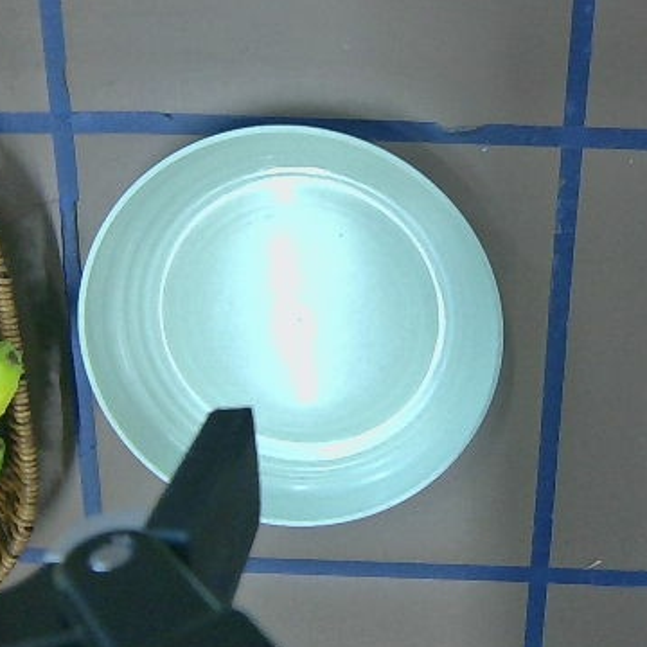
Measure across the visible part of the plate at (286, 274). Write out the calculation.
Actual span ~ 19.5 cm
Edges: (95, 237), (487, 405)
Span in pixels = sqrt((487 - 95)**2 + (405 - 237)**2) = 426 px
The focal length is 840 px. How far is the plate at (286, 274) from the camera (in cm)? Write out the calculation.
Depth = focal length * actual span / span in pixels = 840 * 19.5 / 426 = 38.5 cm
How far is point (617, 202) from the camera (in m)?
0.397
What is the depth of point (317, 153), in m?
0.375
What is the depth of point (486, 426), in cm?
42.9
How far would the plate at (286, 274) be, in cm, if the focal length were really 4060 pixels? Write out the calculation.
Depth = focal length * actual span / span in pixels = 4060 * 19.5 / 426 = 185.8 cm
